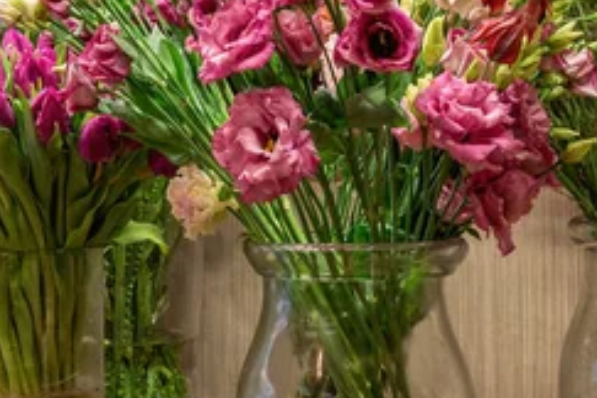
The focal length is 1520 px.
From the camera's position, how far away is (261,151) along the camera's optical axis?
0.80 m

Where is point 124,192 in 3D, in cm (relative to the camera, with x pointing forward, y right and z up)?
(115, -13, 0)

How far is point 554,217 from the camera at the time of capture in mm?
1141

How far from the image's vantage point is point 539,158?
843 mm

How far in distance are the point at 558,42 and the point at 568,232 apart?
0.24 meters

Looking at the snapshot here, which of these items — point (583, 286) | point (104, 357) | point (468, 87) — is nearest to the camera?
point (468, 87)

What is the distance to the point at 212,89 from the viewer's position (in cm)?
89

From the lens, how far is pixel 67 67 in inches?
40.0

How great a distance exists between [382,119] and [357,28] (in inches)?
2.4

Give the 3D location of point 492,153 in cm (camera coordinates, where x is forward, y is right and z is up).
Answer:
(81, 10, 2)

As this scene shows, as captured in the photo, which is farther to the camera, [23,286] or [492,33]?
[23,286]

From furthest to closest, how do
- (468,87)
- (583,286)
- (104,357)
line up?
(104,357)
(583,286)
(468,87)

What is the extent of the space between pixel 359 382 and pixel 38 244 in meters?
0.34

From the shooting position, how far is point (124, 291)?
1.30 meters

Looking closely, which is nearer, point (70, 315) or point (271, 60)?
point (271, 60)

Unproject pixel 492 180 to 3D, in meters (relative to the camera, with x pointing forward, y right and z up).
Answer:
(0.84, 0.10, 0.01)

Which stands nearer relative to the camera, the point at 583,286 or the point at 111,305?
the point at 583,286

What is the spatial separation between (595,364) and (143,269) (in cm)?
46

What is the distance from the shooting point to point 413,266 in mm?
853

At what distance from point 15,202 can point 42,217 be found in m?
0.02

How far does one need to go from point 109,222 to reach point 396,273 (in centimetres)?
35

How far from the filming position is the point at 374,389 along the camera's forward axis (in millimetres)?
845

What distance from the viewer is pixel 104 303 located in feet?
3.85
